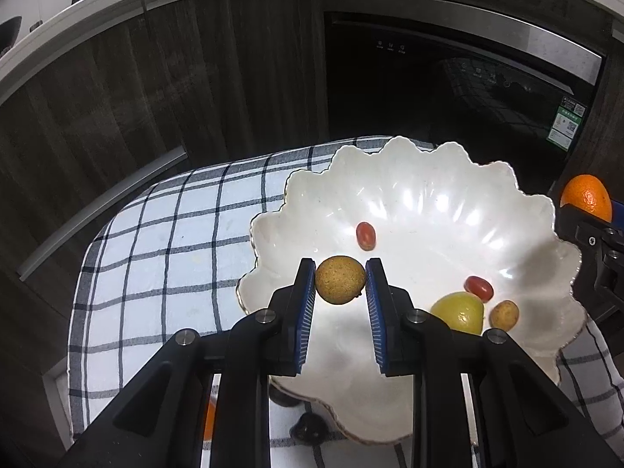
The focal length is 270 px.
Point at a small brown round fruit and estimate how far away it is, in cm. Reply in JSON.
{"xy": [339, 278], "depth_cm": 10.6}
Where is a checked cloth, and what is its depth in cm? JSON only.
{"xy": [165, 268], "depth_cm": 24.5}
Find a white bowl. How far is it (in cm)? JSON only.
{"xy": [448, 219], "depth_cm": 27.5}
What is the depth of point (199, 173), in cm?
36.1
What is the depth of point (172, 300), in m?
0.22
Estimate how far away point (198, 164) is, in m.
0.57
